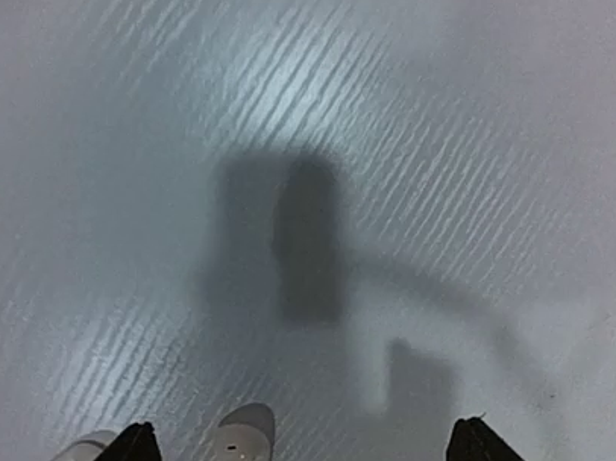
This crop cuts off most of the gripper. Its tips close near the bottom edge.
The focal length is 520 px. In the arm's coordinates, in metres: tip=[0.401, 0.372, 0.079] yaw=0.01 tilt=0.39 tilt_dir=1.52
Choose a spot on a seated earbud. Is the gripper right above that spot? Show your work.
Seated earbud: pixel (243, 439)
Where the gripper would land: (297, 340)
Error right in the picture ≈ -0.020 m
Error up in the picture ≈ -0.037 m
Picture right, in the arm's axes = (cos(yaw), sin(yaw)) = (cos(0.01), sin(0.01)) = (1.000, 0.010)
Picture up, in the arm's axes = (-sin(yaw), cos(yaw)) = (-0.010, 1.000)
Move = error right × picture right + error up × picture up = -0.020 × (1.000, 0.010) + (-0.037) × (-0.010, 1.000) = (-0.020, -0.037) m
New position = tip + move = (0.401, 0.372) + (-0.020, -0.037) = (0.381, 0.335) m
Length of the move = √((-0.020)² + (-0.037)²) = 0.042 m
Lined up (within 0.02 m)? 0.042 ≥ 0.02, so no
